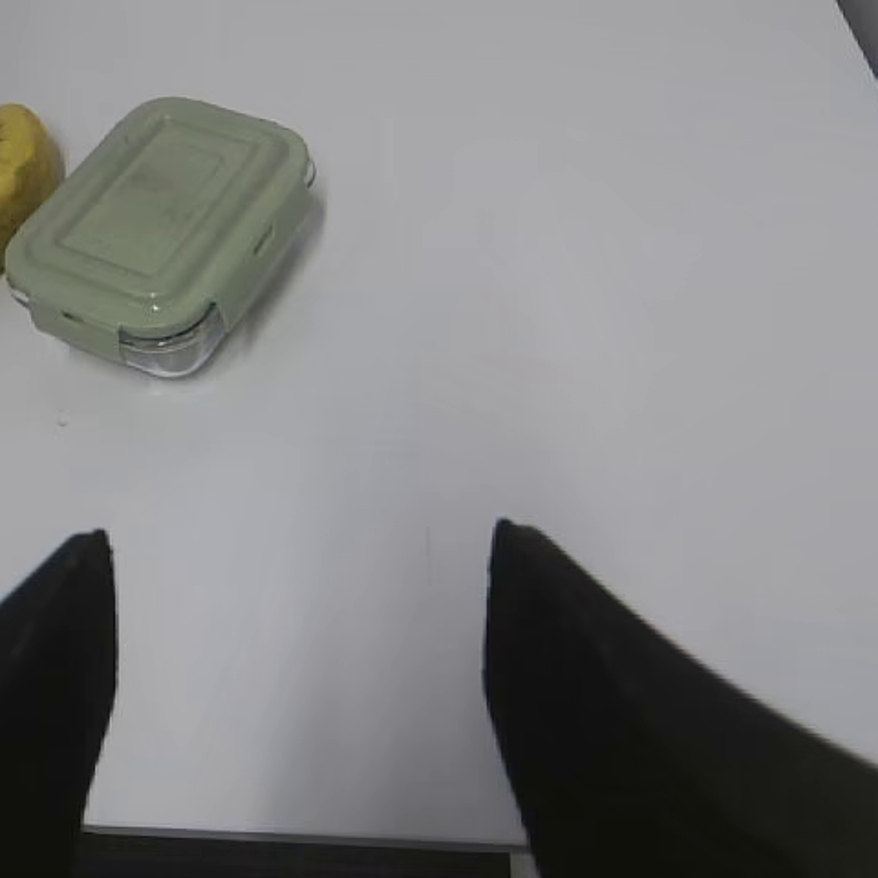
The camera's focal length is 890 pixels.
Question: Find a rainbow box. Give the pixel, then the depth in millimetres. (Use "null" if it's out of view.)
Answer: null

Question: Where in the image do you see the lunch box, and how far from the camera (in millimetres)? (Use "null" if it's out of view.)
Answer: column 167, row 229, 392 millimetres

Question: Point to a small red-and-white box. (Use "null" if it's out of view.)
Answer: null

